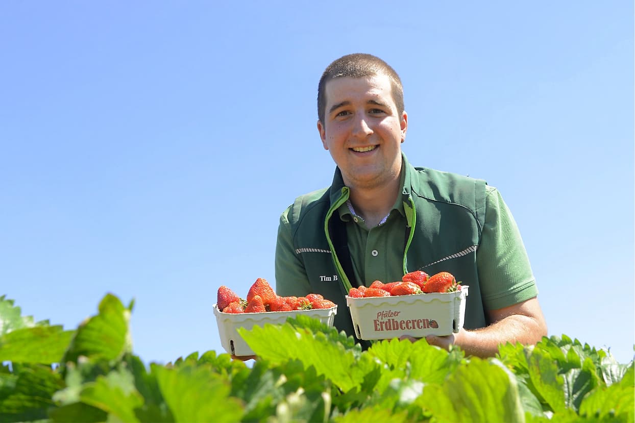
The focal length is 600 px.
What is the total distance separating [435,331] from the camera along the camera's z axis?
2281mm

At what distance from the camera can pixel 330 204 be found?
3469mm

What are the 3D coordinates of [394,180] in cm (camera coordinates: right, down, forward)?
(45, -18, 347)

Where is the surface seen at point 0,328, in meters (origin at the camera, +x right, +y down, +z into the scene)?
(-0.36, 0.13, 0.68)

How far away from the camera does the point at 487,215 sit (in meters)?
3.21

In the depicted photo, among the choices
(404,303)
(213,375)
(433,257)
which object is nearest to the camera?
(213,375)

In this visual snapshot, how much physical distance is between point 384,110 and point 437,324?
4.94 ft

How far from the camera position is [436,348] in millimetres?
701

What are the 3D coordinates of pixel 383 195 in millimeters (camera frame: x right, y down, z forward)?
(376, -94, 3436)

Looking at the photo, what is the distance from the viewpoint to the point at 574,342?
914mm

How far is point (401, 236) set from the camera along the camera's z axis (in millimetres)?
3199

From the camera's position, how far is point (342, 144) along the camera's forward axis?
3.43 metres

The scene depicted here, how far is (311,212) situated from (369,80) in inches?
32.4

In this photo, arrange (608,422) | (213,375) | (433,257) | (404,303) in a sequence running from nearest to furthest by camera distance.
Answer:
1. (213,375)
2. (608,422)
3. (404,303)
4. (433,257)

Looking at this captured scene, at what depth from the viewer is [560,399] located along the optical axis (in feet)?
2.34

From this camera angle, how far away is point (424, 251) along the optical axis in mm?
3082

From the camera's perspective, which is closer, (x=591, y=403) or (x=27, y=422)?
(x=27, y=422)

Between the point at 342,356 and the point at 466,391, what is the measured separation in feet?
0.49

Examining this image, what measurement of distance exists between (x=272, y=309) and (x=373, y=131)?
1.41 meters

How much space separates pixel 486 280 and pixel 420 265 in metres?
0.37

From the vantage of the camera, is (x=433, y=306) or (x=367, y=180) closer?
(x=433, y=306)

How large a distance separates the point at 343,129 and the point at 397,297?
1.43 meters

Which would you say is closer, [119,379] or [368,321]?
[119,379]
